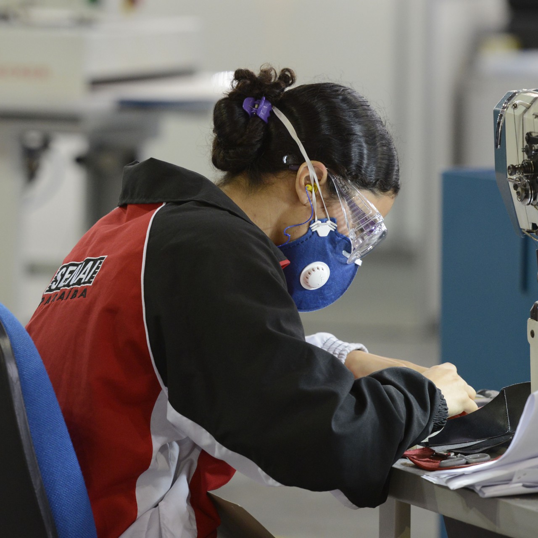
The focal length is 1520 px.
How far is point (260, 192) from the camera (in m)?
1.692
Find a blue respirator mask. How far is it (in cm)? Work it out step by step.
Position in the image: (324, 236)
Edge pixels: (279, 110), (336, 299)
Span in the image = √((336 - 279)² + (299 - 110)²) = 197 px
True span ≈ 22.3 cm
Depth = focal length · true span / span in the image = 1520 · 22.3 / 197 = 172.1 cm
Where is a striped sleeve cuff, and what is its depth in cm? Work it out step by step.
Position in the image: (334, 345)
Edge pixels: (305, 337), (365, 352)
Span in the image = √((365 - 305)² + (352 - 337)²) = 62 px
True span ≈ 7.6 cm
Depth = focal length · true span / span in the image = 1520 · 7.6 / 62 = 186.3 cm
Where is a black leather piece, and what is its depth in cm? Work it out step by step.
Position in the image: (484, 423)
Edge pixels: (437, 451), (530, 393)
Span in the image = √((530 - 437)² + (451 - 393)²) = 110 px
True span ≈ 11.7 cm
Depth = focal length · true span / span in the image = 1520 · 11.7 / 110 = 161.7 cm
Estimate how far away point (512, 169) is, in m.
1.638
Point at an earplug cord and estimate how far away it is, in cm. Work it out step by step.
Position in the image: (303, 222)
Edge pixels: (283, 243), (312, 201)
Span in the image = √((312 - 283)² + (243 - 201)²) = 51 px
True span ≈ 5.7 cm
Depth = focal length · true span / span in the image = 1520 · 5.7 / 51 = 169.9 cm
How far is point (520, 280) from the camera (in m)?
2.365
